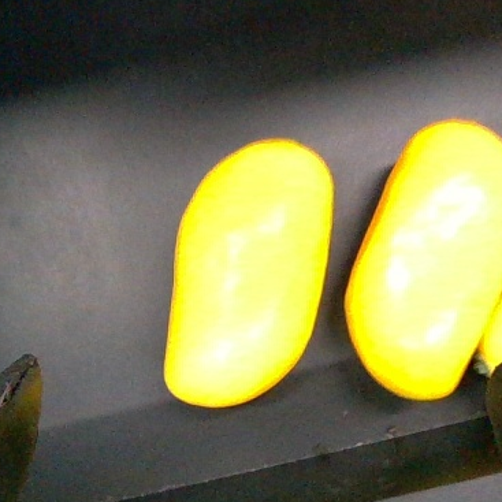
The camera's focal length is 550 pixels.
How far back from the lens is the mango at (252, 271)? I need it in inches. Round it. 7 in
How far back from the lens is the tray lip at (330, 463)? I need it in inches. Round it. 8 in
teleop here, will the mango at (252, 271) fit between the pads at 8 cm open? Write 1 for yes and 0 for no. 1
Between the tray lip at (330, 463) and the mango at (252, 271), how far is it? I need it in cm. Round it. 8 cm
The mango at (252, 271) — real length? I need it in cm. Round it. 9 cm
